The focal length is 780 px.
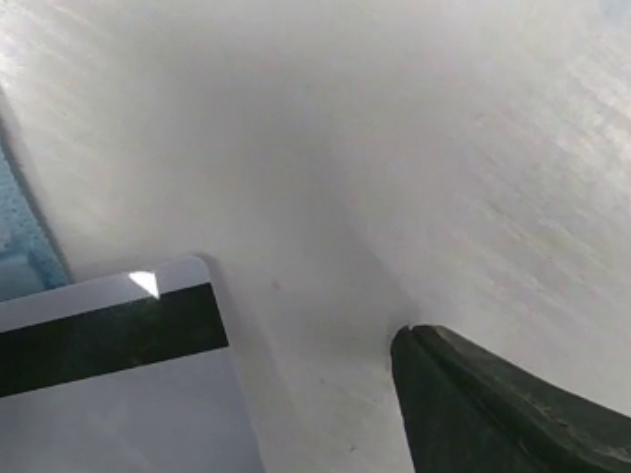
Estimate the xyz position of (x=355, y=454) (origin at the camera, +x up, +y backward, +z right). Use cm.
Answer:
(-4.6, -16.7, 0.8)

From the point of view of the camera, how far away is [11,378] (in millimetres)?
144

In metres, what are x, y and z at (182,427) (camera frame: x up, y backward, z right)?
(-0.038, -0.152, -0.027)

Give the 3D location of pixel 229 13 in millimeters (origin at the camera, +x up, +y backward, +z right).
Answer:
(39, -134, -15)

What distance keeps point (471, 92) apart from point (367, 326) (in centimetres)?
4.9

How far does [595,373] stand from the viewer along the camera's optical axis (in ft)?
0.545

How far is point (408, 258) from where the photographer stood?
6.03 inches

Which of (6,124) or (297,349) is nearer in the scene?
(6,124)

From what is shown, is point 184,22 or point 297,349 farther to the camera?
point 297,349

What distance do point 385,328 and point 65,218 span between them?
0.218 feet

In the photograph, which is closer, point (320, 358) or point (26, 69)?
point (26, 69)

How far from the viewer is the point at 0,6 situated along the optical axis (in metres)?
0.129

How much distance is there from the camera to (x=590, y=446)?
3.56 inches

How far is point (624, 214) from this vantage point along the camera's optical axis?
15.5 centimetres

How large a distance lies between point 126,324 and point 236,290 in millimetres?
22

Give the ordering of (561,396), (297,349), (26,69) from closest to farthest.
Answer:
(561,396), (26,69), (297,349)

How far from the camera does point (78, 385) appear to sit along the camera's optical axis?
0.480ft

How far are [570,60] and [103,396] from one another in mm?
106

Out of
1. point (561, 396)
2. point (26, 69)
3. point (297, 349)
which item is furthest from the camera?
point (297, 349)

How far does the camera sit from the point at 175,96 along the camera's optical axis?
0.137 m

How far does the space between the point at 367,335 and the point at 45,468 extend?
7.1cm

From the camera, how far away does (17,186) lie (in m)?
0.139
